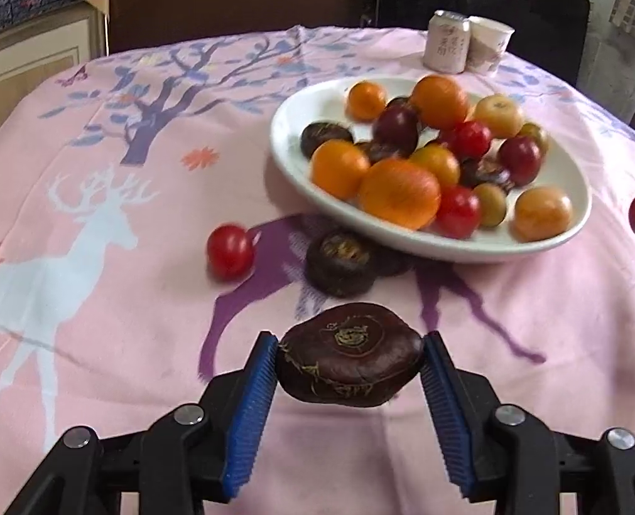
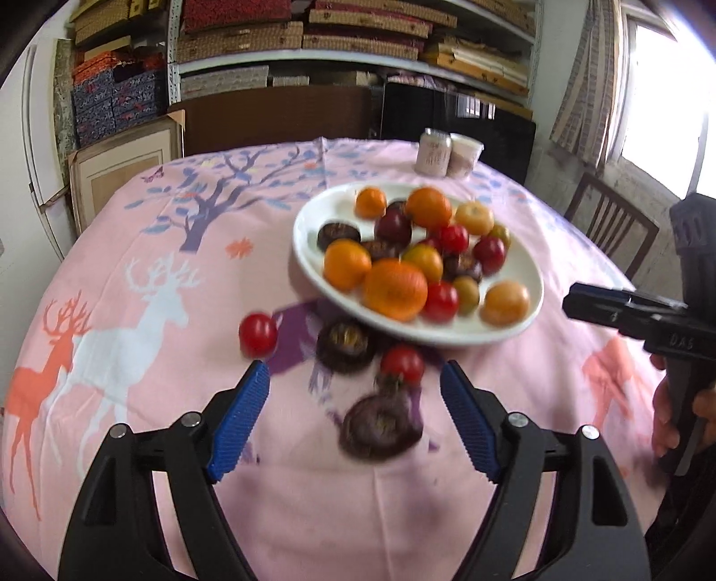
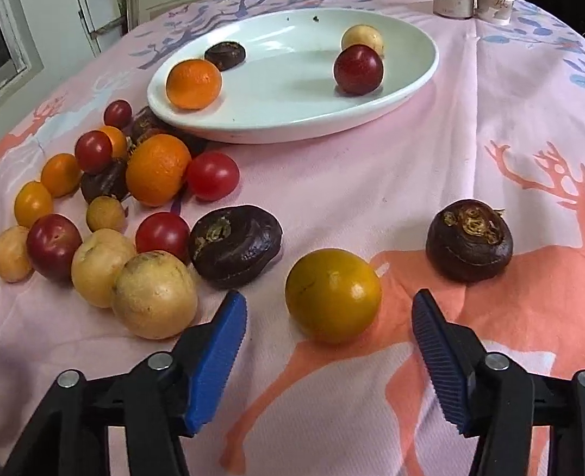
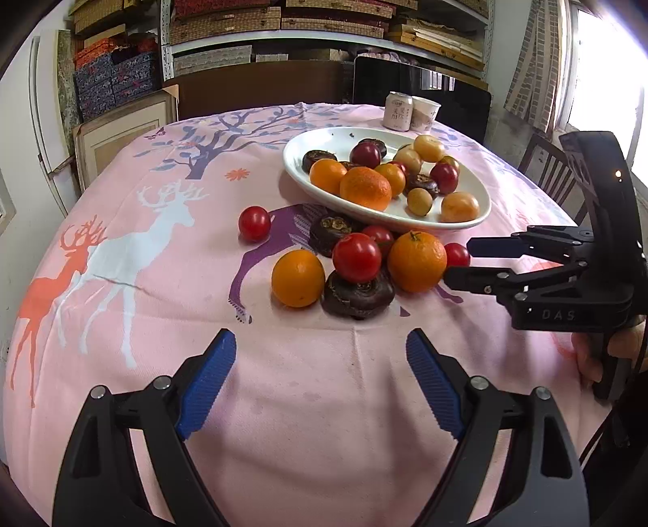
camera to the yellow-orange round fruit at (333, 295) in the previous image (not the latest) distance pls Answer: 4.7 in
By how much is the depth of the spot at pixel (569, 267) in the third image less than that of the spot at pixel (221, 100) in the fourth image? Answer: 32.2 in
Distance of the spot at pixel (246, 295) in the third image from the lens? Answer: 6.1 in
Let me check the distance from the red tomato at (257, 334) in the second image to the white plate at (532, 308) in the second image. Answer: 8.8 in
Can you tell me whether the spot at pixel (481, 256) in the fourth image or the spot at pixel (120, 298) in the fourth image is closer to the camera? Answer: The spot at pixel (120, 298) in the fourth image
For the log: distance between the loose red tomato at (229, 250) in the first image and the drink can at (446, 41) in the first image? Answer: 18.5 in
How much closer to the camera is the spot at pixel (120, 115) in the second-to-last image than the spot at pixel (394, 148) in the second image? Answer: 12.8 in
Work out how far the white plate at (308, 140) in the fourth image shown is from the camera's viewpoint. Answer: 12.2 in
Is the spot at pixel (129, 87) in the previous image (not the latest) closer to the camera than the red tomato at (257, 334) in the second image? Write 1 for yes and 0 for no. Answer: 0
